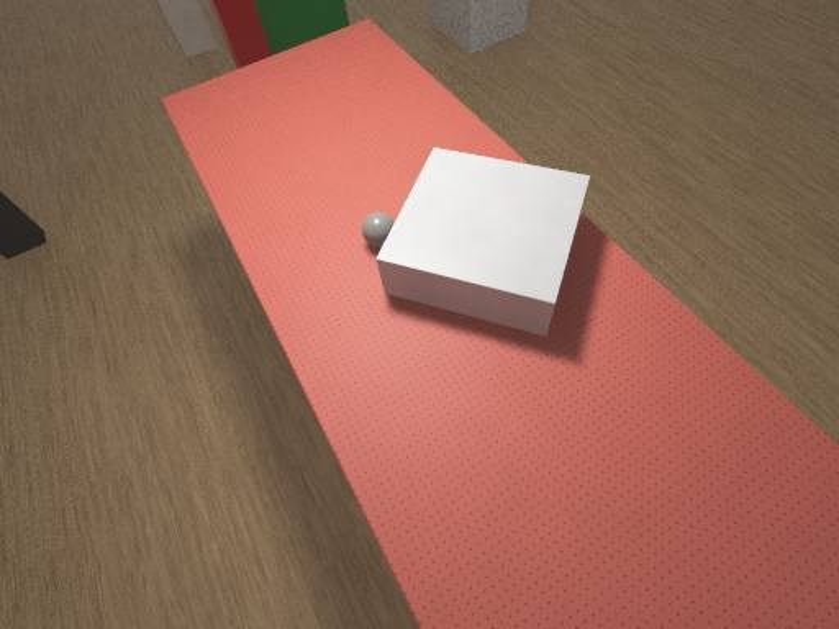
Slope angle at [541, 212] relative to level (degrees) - 0 degrees
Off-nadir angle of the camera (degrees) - 32 degrees
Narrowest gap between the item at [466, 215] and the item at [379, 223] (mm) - 19 mm
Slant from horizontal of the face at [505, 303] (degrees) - 90 degrees
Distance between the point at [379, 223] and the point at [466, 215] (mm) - 143 mm
